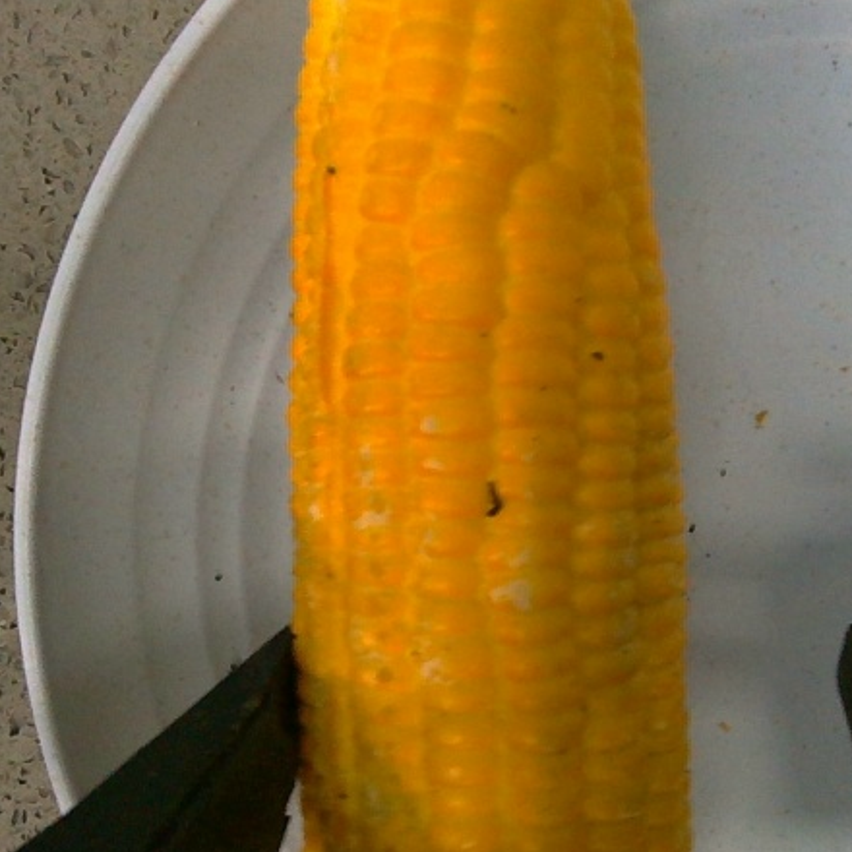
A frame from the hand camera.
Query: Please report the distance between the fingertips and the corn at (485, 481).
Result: 34 millimeters from the fingertips.
